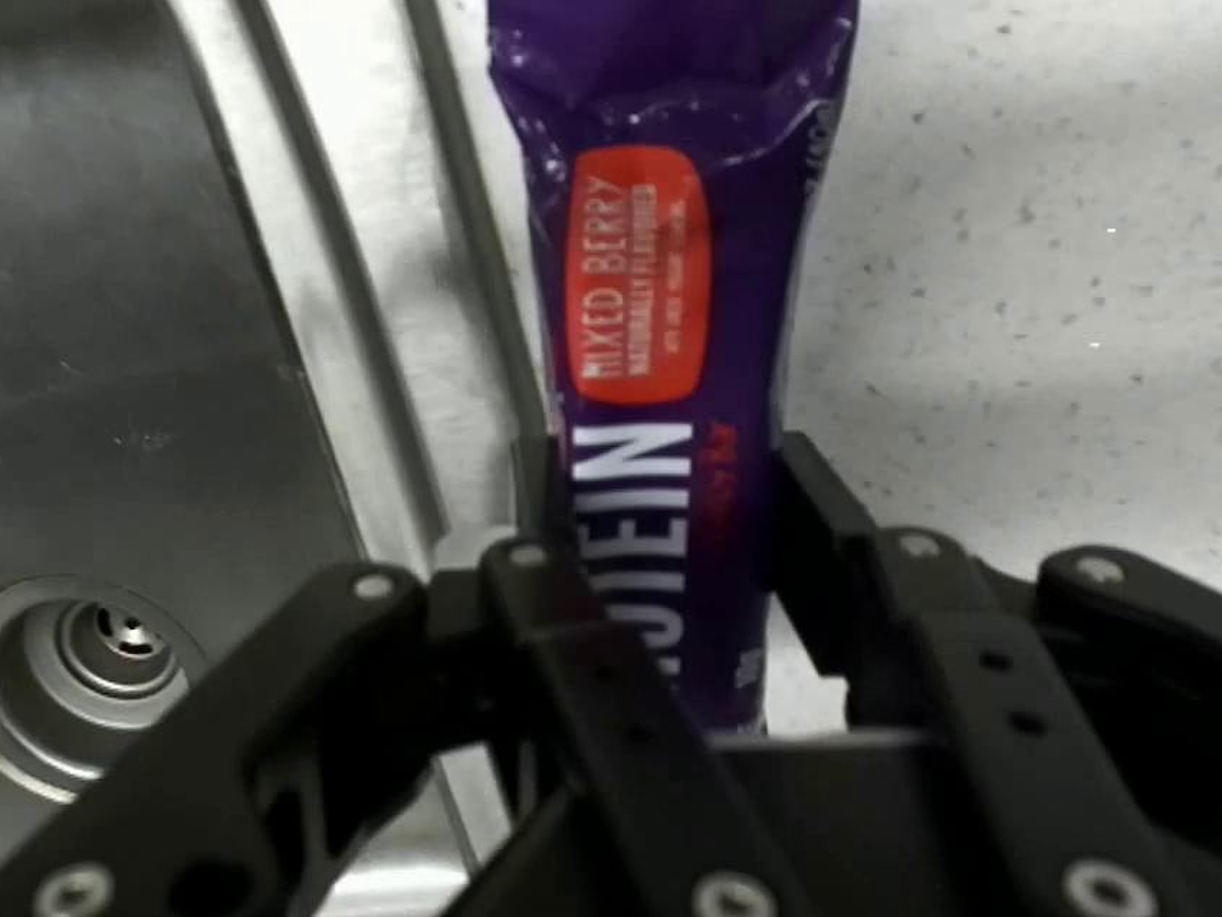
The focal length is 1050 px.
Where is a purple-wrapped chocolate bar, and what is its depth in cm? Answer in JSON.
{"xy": [669, 7], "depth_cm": 12.3}
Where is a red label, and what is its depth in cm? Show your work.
Location: (637, 247)
Endpoints: (635, 404), (640, 146)
Span in the image = √((640 − 635)² + (404 − 146)²) = 258 px
True span ≈ 3.5 cm
Distance = focal length × true span ÷ span in the image = 1050 × 3.5 ÷ 258 = 14.2 cm
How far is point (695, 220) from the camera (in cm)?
13.4
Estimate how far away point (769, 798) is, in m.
0.09
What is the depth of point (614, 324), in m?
0.14
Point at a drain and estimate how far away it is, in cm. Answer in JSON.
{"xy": [75, 657], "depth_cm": 47.8}
